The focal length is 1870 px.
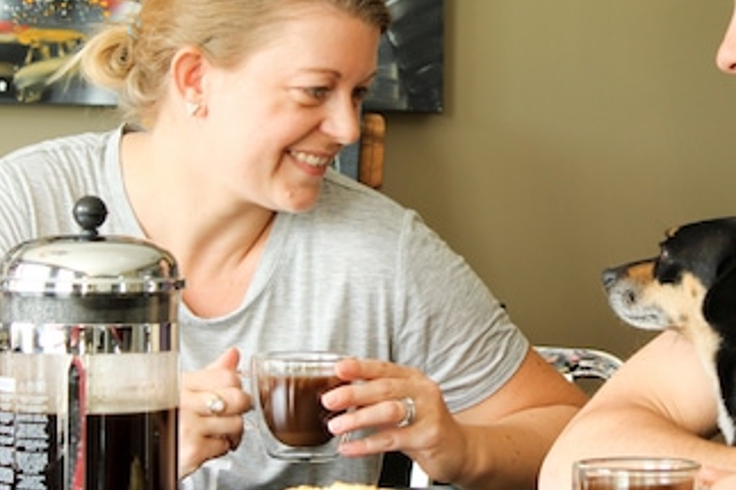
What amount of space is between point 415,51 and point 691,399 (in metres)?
1.71

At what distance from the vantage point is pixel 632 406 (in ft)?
6.00

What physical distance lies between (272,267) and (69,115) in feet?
4.13

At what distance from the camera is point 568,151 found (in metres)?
3.68

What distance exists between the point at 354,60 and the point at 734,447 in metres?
0.71

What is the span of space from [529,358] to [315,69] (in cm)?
45

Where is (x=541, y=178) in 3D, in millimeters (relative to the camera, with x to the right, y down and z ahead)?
(340, -129, 3656)

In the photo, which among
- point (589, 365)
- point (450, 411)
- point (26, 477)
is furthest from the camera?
point (589, 365)

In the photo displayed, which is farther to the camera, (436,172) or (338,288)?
(436,172)

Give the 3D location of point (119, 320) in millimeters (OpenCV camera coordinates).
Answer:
(-164, 49, 1245)

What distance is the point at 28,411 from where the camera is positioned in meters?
1.24

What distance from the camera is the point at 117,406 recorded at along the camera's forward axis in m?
1.25

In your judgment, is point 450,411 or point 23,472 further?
point 450,411

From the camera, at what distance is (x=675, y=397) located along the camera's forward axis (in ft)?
6.26

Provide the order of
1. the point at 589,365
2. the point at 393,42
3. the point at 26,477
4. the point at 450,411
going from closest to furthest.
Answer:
1. the point at 26,477
2. the point at 450,411
3. the point at 589,365
4. the point at 393,42

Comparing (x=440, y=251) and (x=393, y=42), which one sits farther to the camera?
(x=393, y=42)

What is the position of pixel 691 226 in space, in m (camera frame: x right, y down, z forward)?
(0.36, -0.02, 2.06)

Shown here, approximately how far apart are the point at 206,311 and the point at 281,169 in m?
0.18

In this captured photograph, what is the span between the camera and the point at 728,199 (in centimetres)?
380

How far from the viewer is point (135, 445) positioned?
4.14 feet

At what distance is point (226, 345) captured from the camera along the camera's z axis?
7.06 ft

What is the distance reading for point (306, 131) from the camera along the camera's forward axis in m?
2.15

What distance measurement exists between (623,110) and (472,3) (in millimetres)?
387
